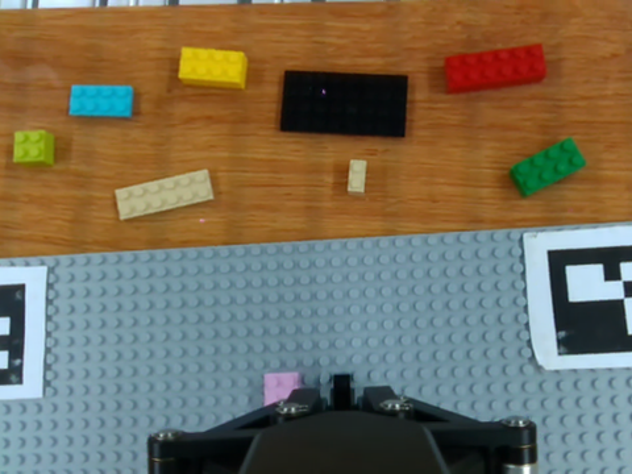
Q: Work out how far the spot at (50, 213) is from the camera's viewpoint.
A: Approximately 32.1 centimeters.
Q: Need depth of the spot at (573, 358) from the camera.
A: Approximately 27.6 centimeters.
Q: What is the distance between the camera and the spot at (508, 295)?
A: Approximately 28.6 centimeters.
